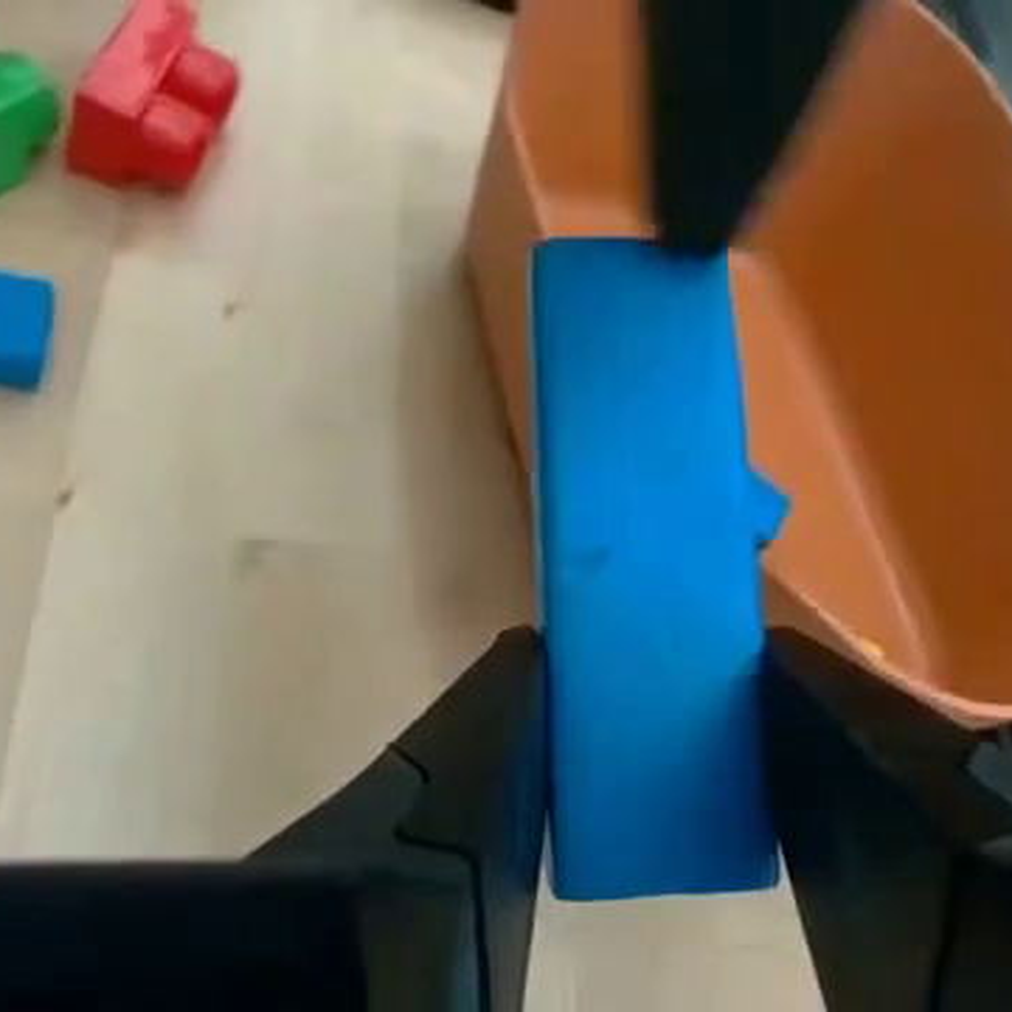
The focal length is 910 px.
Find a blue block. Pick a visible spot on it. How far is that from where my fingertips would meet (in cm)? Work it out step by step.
Where the fingertips would meet: pixel (643, 665), depth: about 10.9 cm
Blue block: pixel (650, 507), depth: about 10.4 cm
Ahead = object depth - fingertip depth = 10.4 - 10.9 = -0.5 cm
Right of the fingertips: about 0.0 cm
Down from the fingertips: about -1.9 cm
Total distance = sqrt(ahead^2 + right^2 + down^2) = sqrt((-0.5)^2 + 0.0^2 + (-1.9)^2) = 2.0 cm
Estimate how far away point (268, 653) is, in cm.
24.6
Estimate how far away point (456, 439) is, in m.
0.306
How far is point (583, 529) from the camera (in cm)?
10.3
